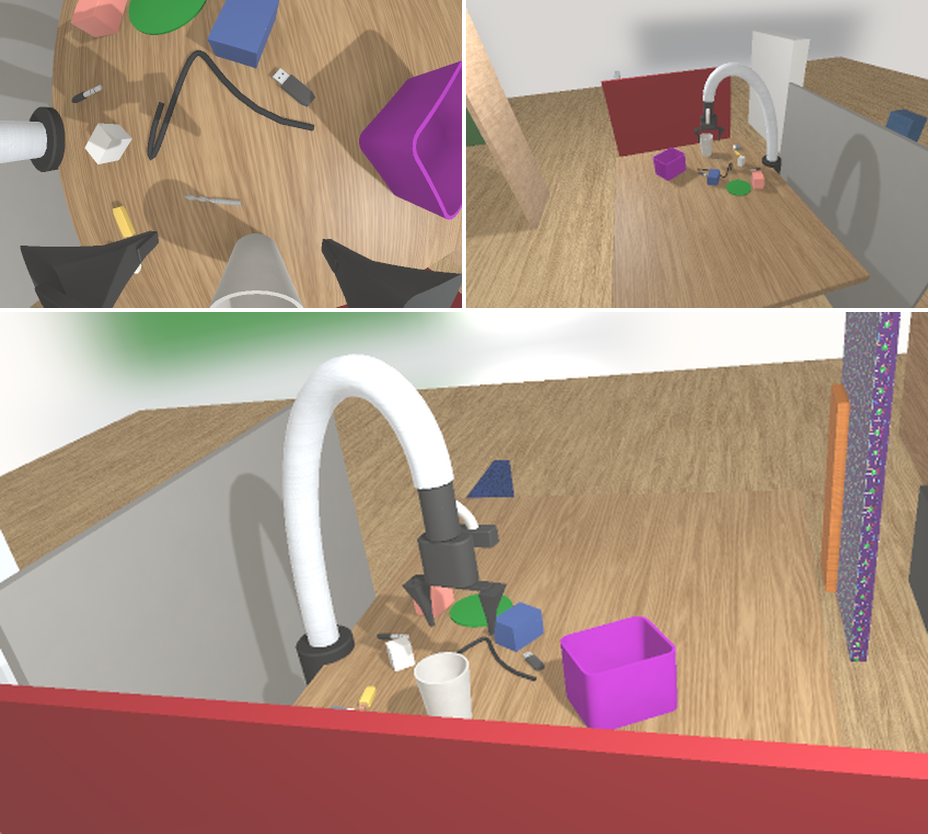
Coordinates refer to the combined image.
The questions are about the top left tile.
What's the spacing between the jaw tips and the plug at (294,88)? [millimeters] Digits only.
149
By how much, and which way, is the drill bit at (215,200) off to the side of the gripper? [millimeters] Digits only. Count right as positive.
-33
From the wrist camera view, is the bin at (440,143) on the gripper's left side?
No.
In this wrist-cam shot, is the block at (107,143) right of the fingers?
No.
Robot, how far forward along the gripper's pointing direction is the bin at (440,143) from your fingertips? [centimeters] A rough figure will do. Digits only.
11
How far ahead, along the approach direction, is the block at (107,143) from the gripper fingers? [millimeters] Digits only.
69
